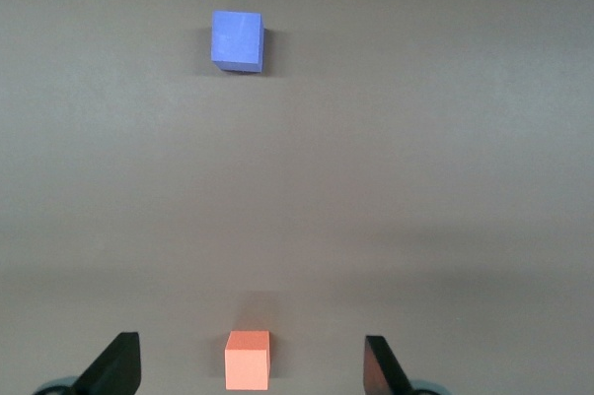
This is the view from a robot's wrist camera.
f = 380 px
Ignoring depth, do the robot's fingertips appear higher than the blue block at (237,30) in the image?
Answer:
nope
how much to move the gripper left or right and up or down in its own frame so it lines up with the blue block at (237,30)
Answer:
left by 4.0 centimeters, then up by 23.9 centimeters
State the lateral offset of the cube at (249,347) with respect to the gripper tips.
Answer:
left by 3.2 centimeters
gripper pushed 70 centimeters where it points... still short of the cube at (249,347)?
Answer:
nope
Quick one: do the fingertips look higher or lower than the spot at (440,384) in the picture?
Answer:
higher
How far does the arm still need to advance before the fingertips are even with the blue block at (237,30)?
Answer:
about 34.0 centimeters
